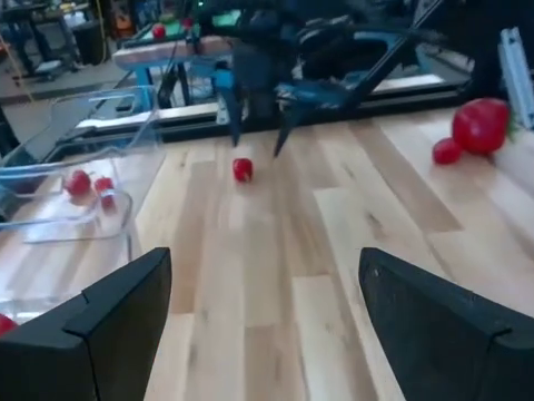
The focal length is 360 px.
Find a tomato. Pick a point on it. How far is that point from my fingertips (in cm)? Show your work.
Where the fingertips would meet: pixel (270, 267), depth: about 11.0 cm
Tomato: pixel (483, 117), depth: about 42.4 cm
Ahead = object depth - fingertip depth = 42.4 - 11.0 = 31.4 cm
Right of the fingertips: about 28.3 cm
Down from the fingertips: about -12.2 cm
Distance = sqrt(ahead^2 + right^2 + down^2) = sqrt(31.4^2 + 28.3^2 + (-12.2)^2) = 44.0 cm
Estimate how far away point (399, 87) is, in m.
0.63
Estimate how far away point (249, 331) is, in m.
0.29
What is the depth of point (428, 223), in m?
0.36
